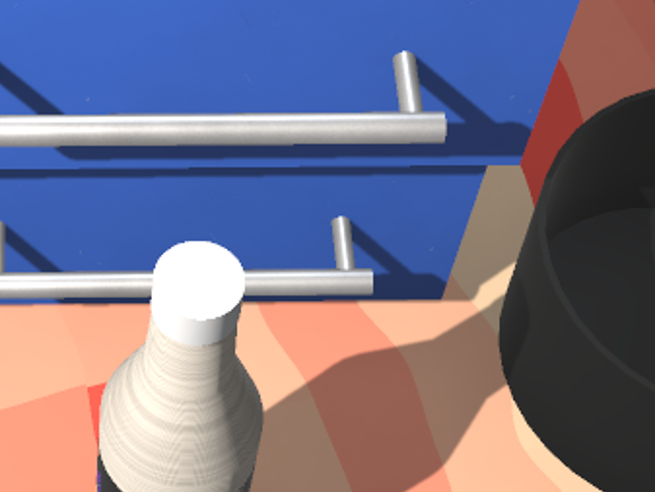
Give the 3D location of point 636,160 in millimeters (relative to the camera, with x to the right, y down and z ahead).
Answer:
(142, -40, 893)

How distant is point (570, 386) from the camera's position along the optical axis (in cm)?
80.9

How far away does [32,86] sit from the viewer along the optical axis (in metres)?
0.663

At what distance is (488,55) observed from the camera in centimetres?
67.4

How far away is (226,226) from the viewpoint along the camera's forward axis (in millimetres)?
805

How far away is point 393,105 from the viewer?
0.694 m

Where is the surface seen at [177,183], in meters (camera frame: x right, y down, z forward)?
(-0.062, -0.026, 0.774)

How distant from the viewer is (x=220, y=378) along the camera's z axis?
0.642m

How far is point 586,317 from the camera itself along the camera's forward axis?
2.924 feet

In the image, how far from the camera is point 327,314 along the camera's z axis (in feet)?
2.885

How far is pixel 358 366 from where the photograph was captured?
2.843ft
